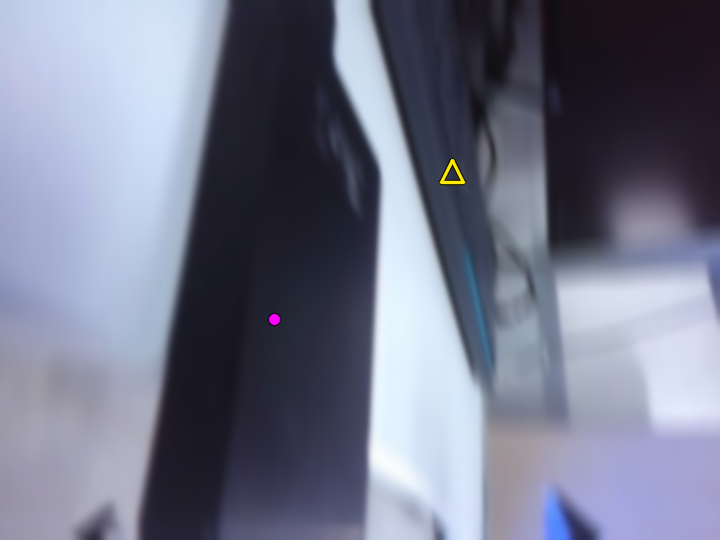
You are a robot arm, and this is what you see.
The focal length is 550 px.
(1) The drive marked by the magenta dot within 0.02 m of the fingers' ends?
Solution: no
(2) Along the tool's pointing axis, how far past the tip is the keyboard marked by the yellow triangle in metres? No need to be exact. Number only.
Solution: 0.26
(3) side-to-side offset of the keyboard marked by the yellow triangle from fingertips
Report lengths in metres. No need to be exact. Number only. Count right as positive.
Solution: +0.05
